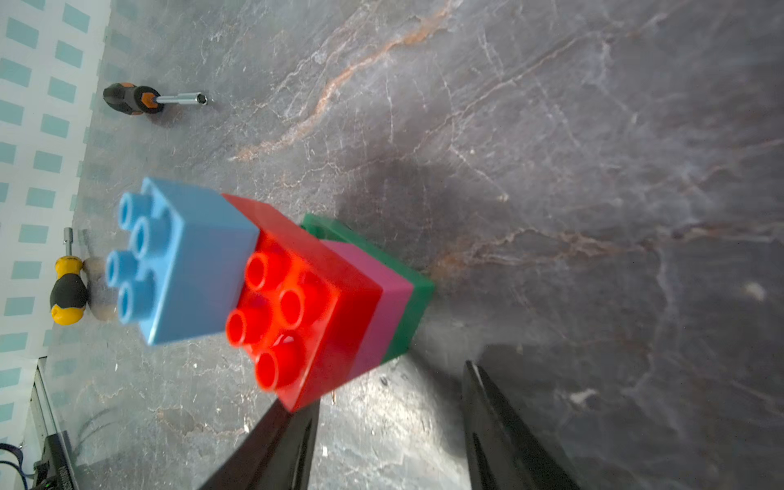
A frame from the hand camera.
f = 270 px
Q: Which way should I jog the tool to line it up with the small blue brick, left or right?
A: Easy: left.
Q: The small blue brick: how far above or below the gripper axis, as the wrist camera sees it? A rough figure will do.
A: Estimate: 2 inches up.
